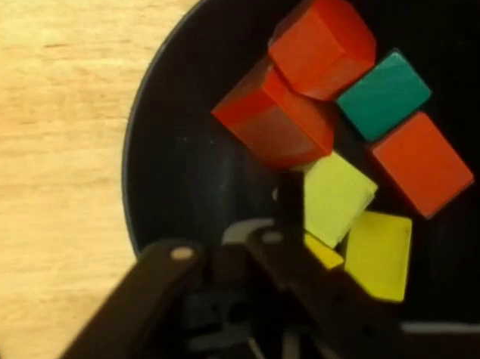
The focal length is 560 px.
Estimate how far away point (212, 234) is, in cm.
23.2
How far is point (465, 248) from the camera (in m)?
0.252
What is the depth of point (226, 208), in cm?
24.7
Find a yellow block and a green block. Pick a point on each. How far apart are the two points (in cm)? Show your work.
Yellow block: at (380, 254), depth ~ 23.5 cm
Green block: at (382, 96), depth ~ 22.4 cm
Offset in the image plane ~ 6.6 cm
Depth offset = 23.5 - 22.4 = 1.1 cm
Distance = sqrt(offset in the image plane**2 + depth offset**2) = sqrt(6.6**2 + 1.1**2) = 6.7 cm
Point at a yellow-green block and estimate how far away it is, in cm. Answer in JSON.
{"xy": [337, 199], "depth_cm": 22.6}
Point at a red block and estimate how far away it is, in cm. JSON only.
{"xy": [323, 46], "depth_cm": 20.9}
